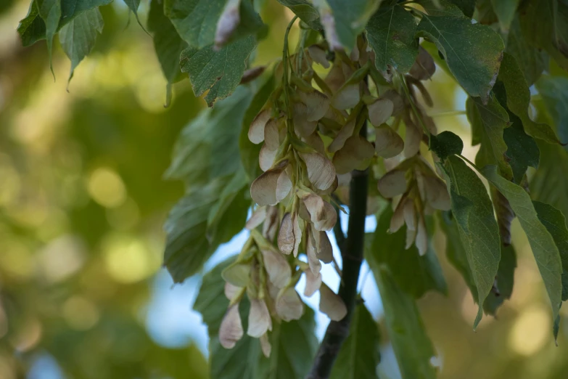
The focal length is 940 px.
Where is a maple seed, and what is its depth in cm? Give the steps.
Pixel: (231, 327)
Edges: (227, 348), (235, 304)
Apparent span = √((235 − 227)² + (348 − 304)²) = 45 px
Real span ≈ 2.3 cm
Distance from the camera = focal length × real span / apparent span = 940 × 2.3 / 45 = 48.0 cm
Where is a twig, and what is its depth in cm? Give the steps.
Pixel: (348, 275)
Edges: (326, 377), (365, 125)
Apparent span = √((365 − 326)² + (377 − 125)²) = 255 px
Real span ≈ 14.4 cm
Distance from the camera = focal length × real span / apparent span = 940 × 14.4 / 255 = 53.1 cm
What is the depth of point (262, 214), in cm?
48.4
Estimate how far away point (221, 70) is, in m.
0.428
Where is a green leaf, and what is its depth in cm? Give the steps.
Pixel: (474, 226)
Edges: (457, 157), (476, 327)
Apparent span = √((476 − 457)² + (327 − 157)²) = 171 px
Real span ≈ 7.6 cm
Distance from the camera = focal length × real span / apparent span = 940 × 7.6 / 171 = 41.8 cm
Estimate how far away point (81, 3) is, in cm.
41.6
